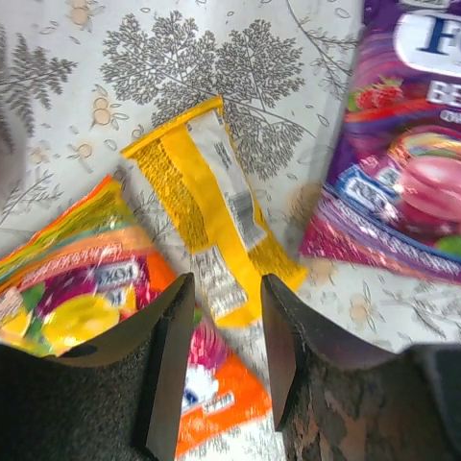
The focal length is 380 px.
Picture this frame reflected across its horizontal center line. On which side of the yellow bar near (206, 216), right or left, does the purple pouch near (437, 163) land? Right.
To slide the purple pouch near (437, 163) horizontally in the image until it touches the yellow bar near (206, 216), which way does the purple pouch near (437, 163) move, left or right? Left.
